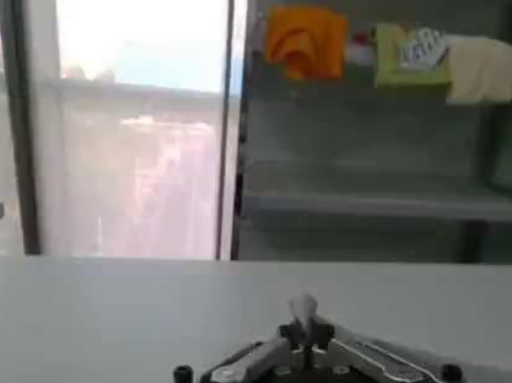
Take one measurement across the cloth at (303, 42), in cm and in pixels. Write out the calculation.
Physical size ≈ 17.9 cm
Endpoints: (265, 42), (344, 42)
Apparent size = 344 - 265 = 79 px
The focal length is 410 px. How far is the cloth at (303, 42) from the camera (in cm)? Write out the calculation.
Distance = focal length × physical size / apparent size = 410 × 17.9 / 79 = 92.9 cm
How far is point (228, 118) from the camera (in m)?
1.394
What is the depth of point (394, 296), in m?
0.417
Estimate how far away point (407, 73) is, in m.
0.953
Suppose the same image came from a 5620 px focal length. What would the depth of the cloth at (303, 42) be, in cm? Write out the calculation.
Distance = focal length × physical size / apparent size = 5620 × 17.9 / 79 = 1273.4 cm
